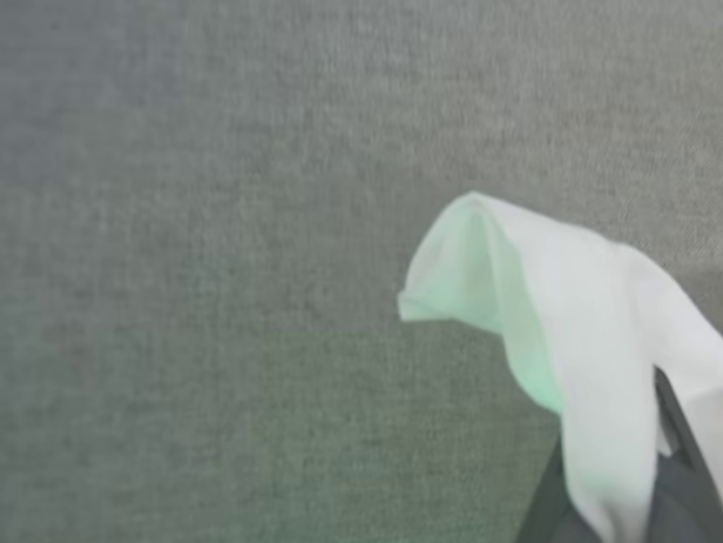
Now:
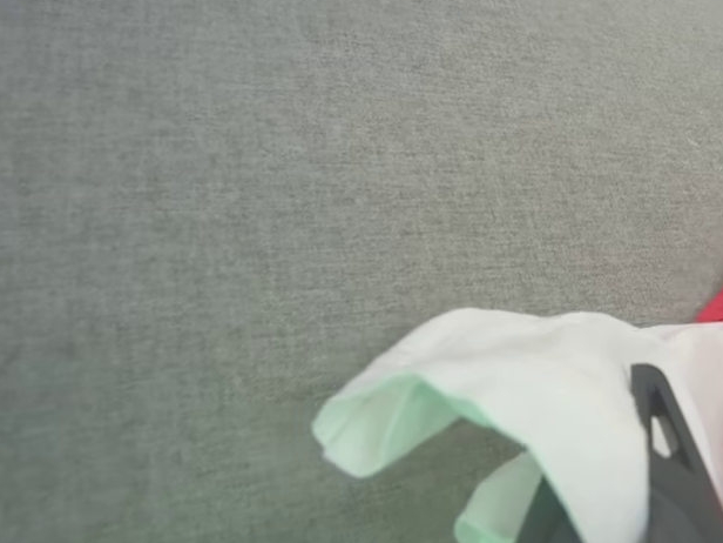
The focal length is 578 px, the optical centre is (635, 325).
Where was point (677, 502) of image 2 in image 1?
on the gripper
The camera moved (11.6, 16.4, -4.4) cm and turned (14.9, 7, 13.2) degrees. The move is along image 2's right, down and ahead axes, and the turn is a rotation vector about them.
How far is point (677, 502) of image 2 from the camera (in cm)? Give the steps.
Match in image 1: it moves with the camera, so can't triangulate
Depth ≈ 7.2 cm
